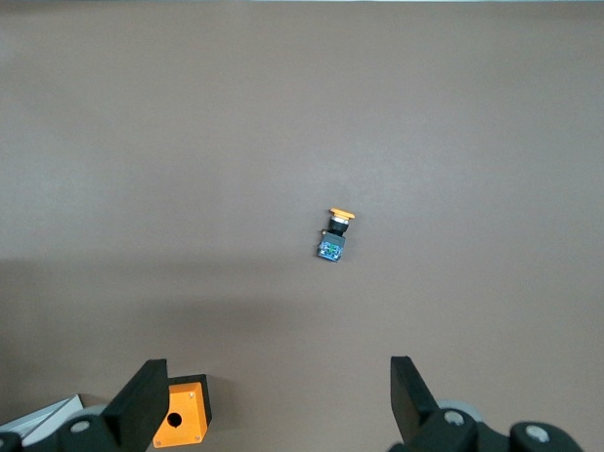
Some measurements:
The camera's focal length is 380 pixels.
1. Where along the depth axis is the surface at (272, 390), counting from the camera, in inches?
Its depth is about 24.1 inches.
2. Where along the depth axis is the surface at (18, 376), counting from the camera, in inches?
Its depth is about 24.3 inches.
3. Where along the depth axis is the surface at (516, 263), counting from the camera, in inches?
Its depth is about 23.6 inches.
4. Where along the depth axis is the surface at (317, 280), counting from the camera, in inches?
Its depth is about 23.8 inches.
